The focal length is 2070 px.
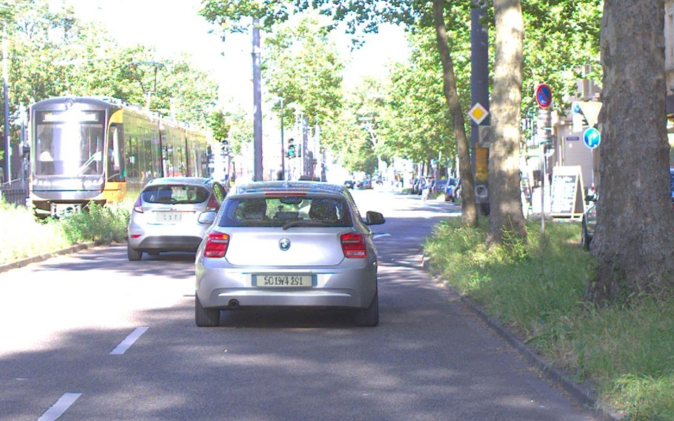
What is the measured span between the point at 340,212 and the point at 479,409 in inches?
241

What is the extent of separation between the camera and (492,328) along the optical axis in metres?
20.5

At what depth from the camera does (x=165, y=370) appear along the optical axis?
16038mm

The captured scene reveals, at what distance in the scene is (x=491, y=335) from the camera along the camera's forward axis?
774 inches

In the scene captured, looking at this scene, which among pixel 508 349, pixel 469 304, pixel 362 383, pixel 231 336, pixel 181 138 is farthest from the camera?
pixel 181 138

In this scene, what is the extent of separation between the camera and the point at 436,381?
15330 mm

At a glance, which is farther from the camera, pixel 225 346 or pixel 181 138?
pixel 181 138

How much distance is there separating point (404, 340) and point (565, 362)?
144 inches

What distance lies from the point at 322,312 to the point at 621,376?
5478 millimetres

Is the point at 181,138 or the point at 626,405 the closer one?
the point at 626,405

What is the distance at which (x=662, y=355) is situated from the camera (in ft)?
45.0

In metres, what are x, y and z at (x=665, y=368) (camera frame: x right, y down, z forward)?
(2.14, 1.02, 13.44)

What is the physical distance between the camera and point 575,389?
47.7 feet

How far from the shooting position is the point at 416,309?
77.0 feet

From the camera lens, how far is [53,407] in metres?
13.5

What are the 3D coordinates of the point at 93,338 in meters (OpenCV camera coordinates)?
(-2.26, 1.18, 19.14)

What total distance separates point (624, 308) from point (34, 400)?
16.6 feet

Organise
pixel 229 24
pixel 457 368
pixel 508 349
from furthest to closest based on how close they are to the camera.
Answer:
pixel 229 24, pixel 508 349, pixel 457 368

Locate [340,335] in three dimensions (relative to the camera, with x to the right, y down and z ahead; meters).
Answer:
(0.04, 1.17, 19.42)

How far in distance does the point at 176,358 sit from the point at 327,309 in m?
2.03

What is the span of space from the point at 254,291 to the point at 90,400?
4.88m

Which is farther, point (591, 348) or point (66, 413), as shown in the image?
point (591, 348)

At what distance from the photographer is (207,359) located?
56.0ft
